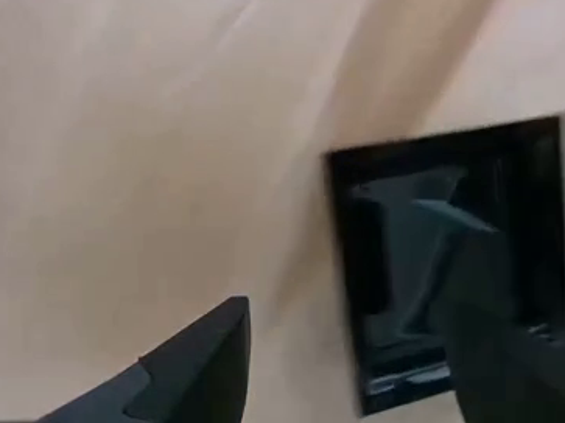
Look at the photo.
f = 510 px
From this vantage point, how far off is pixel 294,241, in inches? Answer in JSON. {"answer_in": 5.2}
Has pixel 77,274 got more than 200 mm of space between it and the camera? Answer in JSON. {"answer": false}
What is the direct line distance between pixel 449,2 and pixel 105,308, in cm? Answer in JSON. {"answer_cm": 12.0}
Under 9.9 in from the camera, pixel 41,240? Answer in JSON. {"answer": true}
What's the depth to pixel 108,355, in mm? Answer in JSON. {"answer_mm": 125}
